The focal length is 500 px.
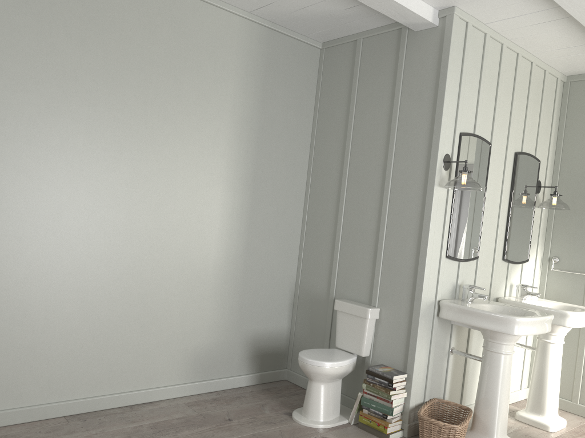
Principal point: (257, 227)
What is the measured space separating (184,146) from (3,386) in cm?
181

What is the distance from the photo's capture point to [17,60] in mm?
2734

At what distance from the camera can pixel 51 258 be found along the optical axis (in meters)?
2.94

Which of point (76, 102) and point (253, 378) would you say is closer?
point (76, 102)

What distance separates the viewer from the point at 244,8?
357 cm

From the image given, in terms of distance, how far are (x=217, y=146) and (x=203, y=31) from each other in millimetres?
775

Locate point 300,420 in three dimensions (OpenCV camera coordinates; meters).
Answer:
(0.28, 1.27, 3.31)

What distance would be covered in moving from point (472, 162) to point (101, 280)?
2586 millimetres

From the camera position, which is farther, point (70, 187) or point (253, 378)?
point (253, 378)

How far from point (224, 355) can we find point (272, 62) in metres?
2.24

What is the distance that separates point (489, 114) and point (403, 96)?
67 cm

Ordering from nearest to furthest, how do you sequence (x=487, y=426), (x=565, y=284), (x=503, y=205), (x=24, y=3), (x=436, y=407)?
1. (x=24, y=3)
2. (x=487, y=426)
3. (x=436, y=407)
4. (x=503, y=205)
5. (x=565, y=284)

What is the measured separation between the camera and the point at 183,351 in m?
3.54

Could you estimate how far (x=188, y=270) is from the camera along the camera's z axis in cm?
351

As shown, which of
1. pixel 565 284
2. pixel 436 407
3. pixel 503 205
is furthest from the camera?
pixel 565 284

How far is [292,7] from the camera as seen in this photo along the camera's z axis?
11.4ft

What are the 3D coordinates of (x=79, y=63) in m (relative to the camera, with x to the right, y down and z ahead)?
(-1.03, -0.96, 2.94)

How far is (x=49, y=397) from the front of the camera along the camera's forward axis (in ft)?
9.82

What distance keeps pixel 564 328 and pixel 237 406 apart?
242 cm

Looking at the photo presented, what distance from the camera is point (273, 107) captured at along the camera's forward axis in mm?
3862

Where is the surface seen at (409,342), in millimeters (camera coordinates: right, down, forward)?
(994, 757, 3301)

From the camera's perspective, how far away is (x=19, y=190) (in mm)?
2795
